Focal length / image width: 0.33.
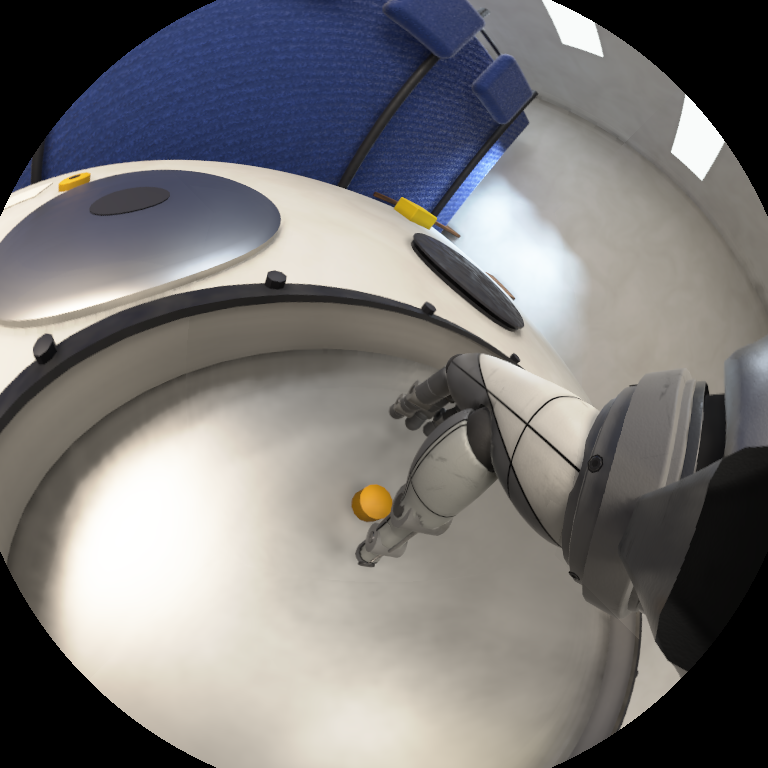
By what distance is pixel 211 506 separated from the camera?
4.89 inches

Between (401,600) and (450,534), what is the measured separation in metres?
0.08

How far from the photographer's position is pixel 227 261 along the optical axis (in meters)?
0.27

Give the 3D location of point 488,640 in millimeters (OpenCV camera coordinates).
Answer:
(101, 249, 138)

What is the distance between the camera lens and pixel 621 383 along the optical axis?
1.60 m

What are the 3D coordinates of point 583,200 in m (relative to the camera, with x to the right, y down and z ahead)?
(1.895, -1.743, 1.397)

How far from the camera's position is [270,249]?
36.0 cm

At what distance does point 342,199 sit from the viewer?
0.86m

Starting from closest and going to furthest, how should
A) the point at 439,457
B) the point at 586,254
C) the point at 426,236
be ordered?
the point at 439,457 → the point at 426,236 → the point at 586,254

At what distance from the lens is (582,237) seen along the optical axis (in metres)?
1.55

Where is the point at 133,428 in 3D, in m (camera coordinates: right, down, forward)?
(-0.176, 0.031, 0.113)

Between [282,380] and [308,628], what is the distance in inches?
7.83

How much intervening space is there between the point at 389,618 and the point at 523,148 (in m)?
3.41

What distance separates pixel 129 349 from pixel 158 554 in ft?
0.42

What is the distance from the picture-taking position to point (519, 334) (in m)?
0.89

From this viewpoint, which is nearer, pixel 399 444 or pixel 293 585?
pixel 293 585

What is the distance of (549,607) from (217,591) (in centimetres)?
37.4

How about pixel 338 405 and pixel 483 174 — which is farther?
pixel 483 174

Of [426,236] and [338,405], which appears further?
[426,236]

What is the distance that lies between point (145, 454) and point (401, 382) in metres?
0.27

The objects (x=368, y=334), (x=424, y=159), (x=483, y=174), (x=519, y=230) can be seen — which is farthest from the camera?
(x=519, y=230)

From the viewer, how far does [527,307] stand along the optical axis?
2.14 metres

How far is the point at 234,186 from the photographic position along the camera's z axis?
1.418 ft
